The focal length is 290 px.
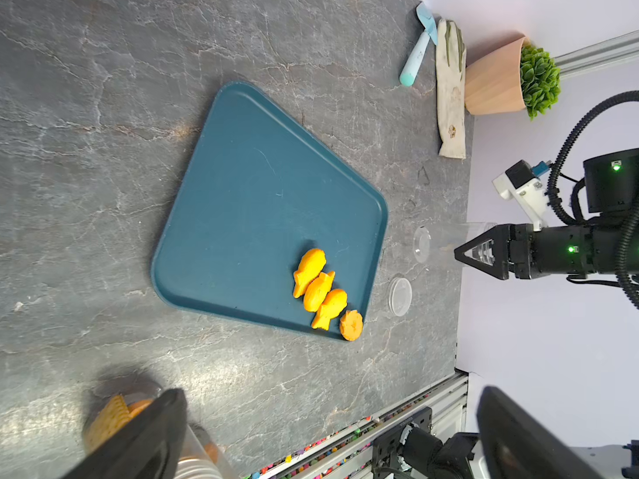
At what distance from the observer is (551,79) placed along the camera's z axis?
0.589 meters

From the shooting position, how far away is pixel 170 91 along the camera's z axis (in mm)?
263

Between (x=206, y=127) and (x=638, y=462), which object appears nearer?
(x=206, y=127)

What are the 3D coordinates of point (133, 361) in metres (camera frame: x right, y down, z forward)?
(-0.158, 0.098, 0.253)

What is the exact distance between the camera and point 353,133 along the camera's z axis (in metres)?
0.428

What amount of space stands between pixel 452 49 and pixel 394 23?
7.49 inches

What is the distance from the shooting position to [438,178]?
1.998 feet

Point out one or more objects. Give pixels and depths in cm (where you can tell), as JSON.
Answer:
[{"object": "glove", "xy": [451, 90], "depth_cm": 61.2}, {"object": "clear lid", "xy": [399, 296]}]

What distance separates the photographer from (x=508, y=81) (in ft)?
1.918

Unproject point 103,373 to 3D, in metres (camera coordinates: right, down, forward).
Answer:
(-0.174, 0.101, 0.239)

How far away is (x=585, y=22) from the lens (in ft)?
1.807

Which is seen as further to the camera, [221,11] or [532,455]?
[221,11]

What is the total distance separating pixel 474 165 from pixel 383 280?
44.4 centimetres

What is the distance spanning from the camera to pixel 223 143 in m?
0.295

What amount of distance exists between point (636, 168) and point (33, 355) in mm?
528

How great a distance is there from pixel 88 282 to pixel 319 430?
33.2 centimetres

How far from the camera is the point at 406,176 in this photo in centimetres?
52.8

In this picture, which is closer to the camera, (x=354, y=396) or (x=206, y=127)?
(x=206, y=127)
